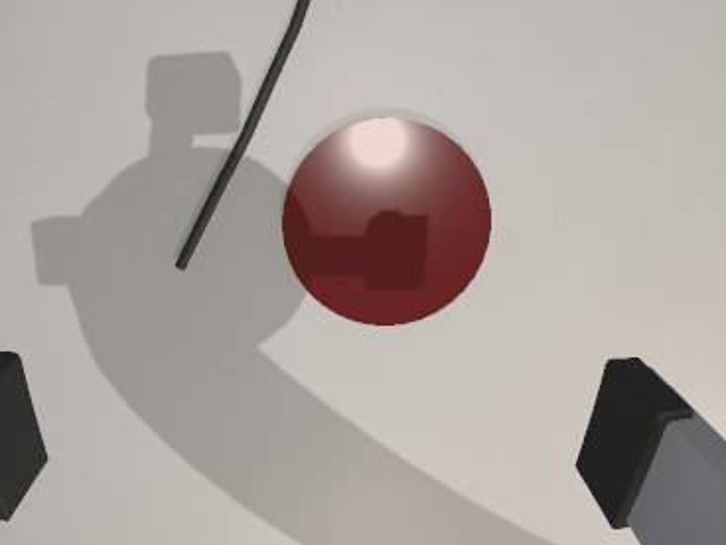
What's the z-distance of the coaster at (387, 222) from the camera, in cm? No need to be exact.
25 centimetres
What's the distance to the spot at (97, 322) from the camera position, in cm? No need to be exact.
26 centimetres
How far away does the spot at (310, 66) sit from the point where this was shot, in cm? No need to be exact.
23 centimetres
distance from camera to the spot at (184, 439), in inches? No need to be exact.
11 inches
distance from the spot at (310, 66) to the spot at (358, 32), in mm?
28 millimetres
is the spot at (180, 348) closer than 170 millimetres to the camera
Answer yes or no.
no
